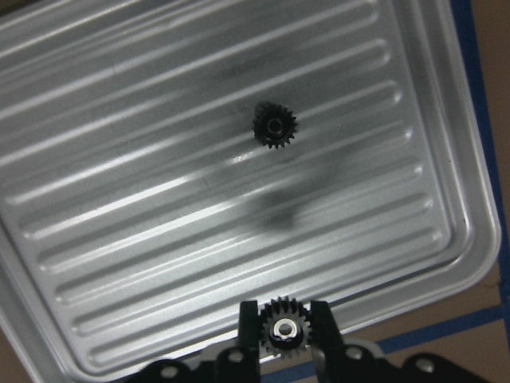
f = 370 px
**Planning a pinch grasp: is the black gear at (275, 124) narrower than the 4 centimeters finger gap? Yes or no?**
yes

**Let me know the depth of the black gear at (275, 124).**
approximately 17.4 centimeters

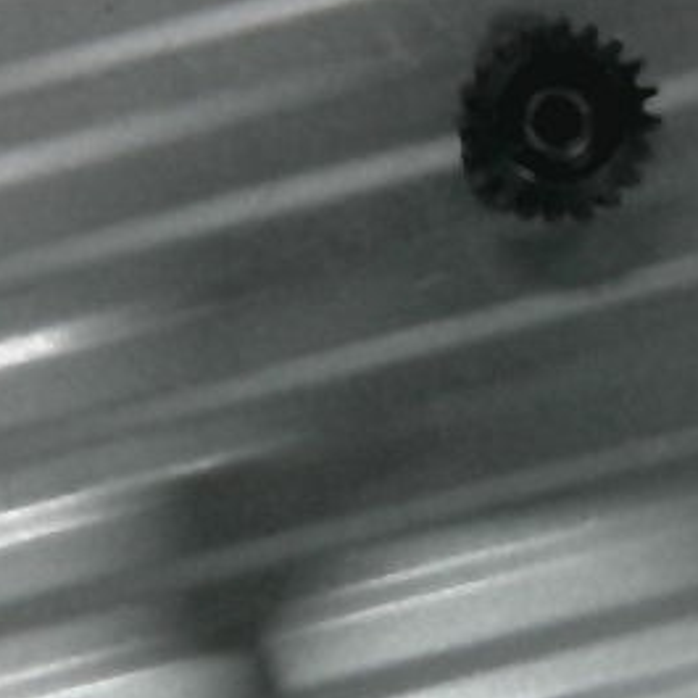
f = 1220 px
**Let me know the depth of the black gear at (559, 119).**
approximately 12.9 centimeters

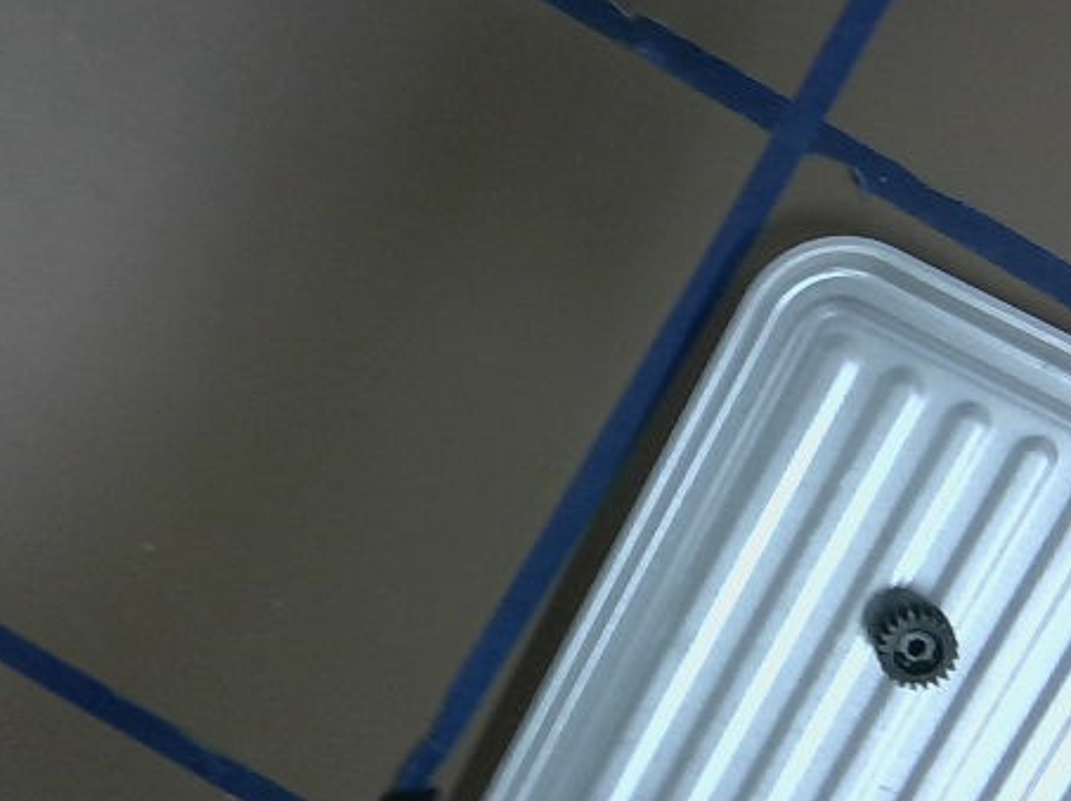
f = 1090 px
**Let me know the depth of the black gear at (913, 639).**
approximately 29.3 centimeters

